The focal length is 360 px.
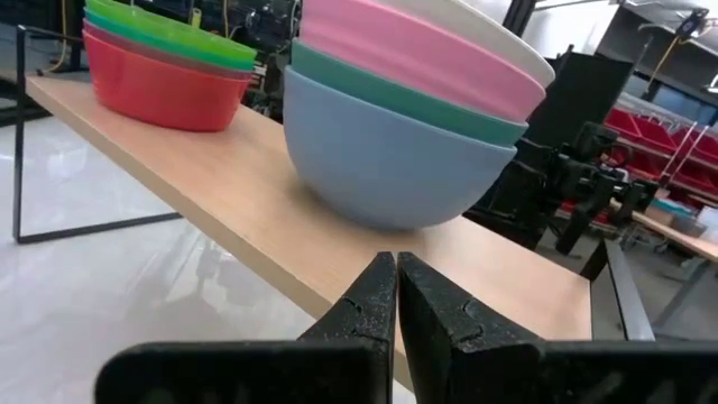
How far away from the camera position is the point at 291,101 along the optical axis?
0.198m

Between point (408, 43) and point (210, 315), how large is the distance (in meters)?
0.286

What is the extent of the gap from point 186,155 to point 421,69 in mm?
159

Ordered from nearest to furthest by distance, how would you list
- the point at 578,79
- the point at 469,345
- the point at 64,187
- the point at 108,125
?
the point at 469,345
the point at 108,125
the point at 64,187
the point at 578,79

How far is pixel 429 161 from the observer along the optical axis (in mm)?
176

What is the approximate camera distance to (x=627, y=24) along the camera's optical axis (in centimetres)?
429.8

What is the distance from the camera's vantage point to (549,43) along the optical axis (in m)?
4.231

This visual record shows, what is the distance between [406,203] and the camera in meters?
0.197

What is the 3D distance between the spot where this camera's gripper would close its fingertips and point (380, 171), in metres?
0.082

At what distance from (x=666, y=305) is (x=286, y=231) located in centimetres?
311.6

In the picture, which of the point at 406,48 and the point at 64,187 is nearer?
the point at 406,48

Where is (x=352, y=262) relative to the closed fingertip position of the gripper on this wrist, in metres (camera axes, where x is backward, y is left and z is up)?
(-0.070, 0.015, -0.009)

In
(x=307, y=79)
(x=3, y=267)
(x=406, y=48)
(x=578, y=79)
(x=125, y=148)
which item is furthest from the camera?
(x=578, y=79)

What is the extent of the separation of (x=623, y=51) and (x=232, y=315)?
5.556 metres

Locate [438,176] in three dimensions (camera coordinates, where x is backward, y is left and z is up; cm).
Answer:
(-18.3, -3.8, 1.5)

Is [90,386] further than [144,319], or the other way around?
[144,319]

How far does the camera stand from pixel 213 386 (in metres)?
0.036

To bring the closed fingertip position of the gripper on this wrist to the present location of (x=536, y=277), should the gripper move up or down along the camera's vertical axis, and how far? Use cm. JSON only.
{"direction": "down", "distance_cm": 2.9}

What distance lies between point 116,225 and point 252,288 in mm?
168

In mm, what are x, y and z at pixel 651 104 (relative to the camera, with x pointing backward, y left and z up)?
(-4381, -3523, 1233)

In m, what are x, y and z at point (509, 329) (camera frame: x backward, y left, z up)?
(-0.061, -0.025, -0.021)

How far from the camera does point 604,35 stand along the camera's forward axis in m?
4.241

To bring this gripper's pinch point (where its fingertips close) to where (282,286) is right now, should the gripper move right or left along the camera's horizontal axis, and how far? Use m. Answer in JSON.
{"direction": "left", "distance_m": 0.045}

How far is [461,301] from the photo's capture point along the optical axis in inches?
2.85

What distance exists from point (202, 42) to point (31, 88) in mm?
134

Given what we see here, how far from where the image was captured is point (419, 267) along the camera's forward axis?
92 mm
